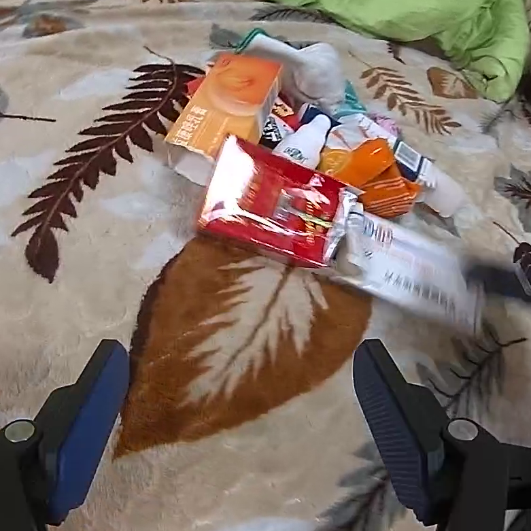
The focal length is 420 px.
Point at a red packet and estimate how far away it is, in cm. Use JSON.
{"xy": [268, 203], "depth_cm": 22.5}
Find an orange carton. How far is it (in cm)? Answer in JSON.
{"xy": [234, 98], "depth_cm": 26.7}
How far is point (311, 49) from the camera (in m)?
0.310
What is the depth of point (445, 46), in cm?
68.9
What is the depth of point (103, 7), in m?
0.363
